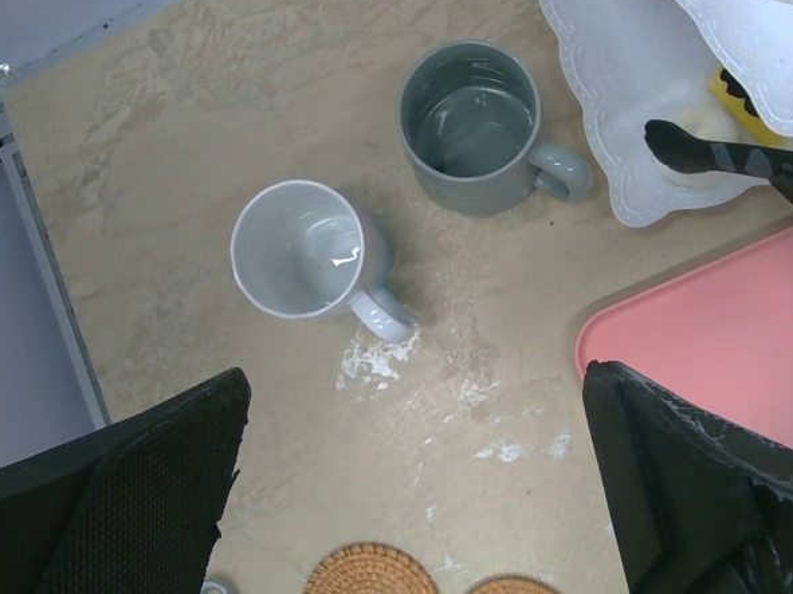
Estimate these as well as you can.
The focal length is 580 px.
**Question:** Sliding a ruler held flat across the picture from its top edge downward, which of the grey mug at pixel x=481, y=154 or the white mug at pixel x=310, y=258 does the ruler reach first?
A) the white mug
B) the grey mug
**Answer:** B

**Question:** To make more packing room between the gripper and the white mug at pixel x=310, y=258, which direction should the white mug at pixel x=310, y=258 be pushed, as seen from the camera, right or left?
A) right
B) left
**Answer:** B

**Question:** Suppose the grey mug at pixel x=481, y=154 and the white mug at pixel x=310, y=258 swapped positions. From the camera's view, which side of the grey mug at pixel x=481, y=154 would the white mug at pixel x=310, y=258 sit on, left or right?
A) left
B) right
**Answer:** B

